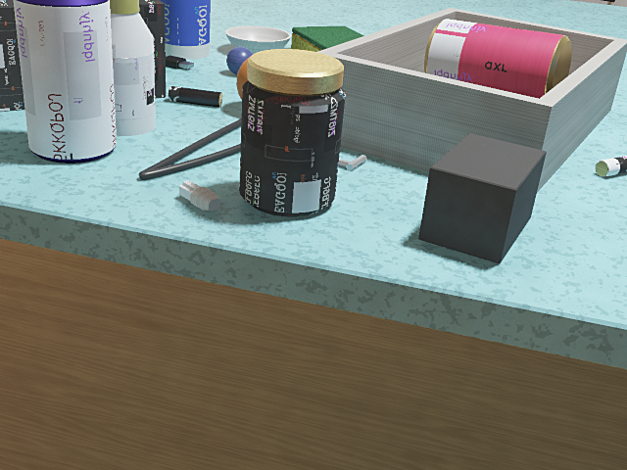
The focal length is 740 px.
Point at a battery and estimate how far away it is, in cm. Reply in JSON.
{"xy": [195, 96], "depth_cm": 70.3}
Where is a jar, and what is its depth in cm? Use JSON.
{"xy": [291, 131], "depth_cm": 47.9}
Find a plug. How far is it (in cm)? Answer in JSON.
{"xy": [200, 196], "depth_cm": 50.7}
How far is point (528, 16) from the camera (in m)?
1.26
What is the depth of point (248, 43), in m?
0.86
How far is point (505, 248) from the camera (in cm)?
47.6
